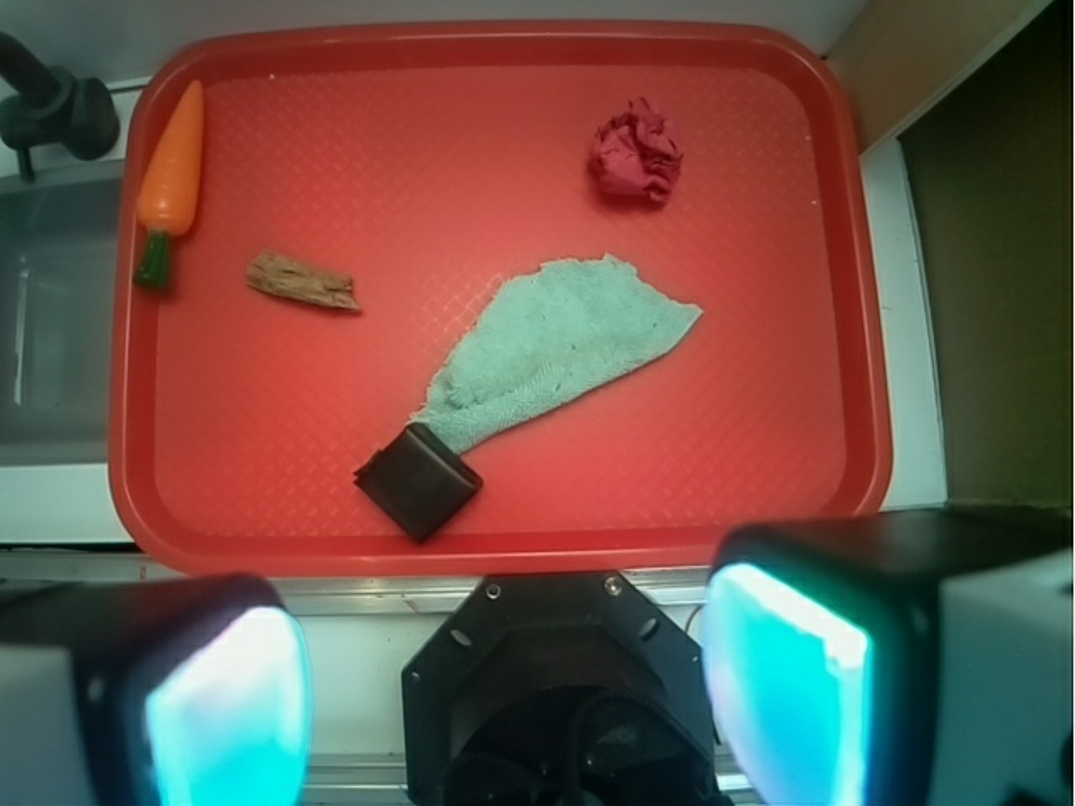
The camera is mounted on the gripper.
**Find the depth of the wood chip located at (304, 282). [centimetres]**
Around 28.6 centimetres

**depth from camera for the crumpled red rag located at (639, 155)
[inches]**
Around 11.3 inches

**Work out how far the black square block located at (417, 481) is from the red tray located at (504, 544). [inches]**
Around 2.2 inches

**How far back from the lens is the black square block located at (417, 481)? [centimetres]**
Around 27.0 centimetres

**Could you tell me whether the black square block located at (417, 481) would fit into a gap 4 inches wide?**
Yep

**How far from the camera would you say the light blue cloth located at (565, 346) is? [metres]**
Around 0.291 metres

